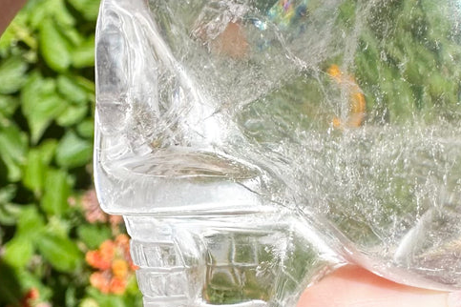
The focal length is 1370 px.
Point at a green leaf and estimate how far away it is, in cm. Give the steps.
Location: (41, 104)
Edges: (35, 143), (42, 75)
Apparent size = √((42 − 35)² + (143 − 75)²) = 68 px
True size ≈ 3.3 cm
Distance from the camera = focal length × true size ÷ apparent size = 1370 × 3.3 ÷ 68 = 66.5 cm
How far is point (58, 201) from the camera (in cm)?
66.3
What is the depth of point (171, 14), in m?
0.45
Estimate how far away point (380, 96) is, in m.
0.42
